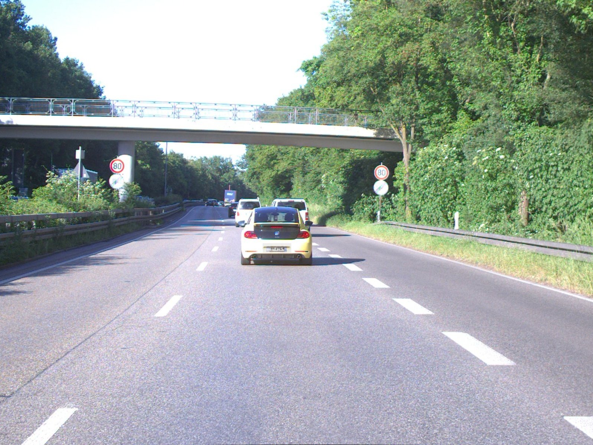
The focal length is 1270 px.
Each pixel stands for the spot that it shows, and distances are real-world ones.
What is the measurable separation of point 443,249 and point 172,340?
26.9 metres

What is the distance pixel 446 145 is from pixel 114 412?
2128 inches

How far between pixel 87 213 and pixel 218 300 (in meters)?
25.4

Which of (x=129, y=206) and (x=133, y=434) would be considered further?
(x=129, y=206)

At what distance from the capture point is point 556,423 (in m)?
9.10

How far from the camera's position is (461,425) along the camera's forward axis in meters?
9.11

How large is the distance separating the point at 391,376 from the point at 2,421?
391 cm

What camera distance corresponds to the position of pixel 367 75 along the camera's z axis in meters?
63.5

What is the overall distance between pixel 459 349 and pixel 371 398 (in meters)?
3.94

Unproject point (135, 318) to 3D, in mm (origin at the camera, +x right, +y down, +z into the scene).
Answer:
(-2213, 1309, 17482)

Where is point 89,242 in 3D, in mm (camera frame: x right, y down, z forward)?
(-6991, 660, 42934)

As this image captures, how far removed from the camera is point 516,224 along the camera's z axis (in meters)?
36.1

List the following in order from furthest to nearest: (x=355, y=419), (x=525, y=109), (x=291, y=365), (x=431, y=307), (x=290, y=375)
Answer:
(x=525, y=109)
(x=431, y=307)
(x=291, y=365)
(x=290, y=375)
(x=355, y=419)

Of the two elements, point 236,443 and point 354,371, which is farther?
point 354,371

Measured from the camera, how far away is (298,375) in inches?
459

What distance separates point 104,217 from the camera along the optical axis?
164ft

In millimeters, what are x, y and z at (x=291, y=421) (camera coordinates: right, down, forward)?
(-34, 1421, 9118)

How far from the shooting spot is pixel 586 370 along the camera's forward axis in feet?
40.2

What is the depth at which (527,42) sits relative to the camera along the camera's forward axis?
135 feet

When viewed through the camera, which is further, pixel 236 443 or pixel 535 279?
pixel 535 279

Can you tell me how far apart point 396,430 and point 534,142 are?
3341 cm

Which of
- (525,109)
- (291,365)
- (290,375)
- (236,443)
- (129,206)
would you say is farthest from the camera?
(129,206)

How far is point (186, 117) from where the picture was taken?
7451 cm
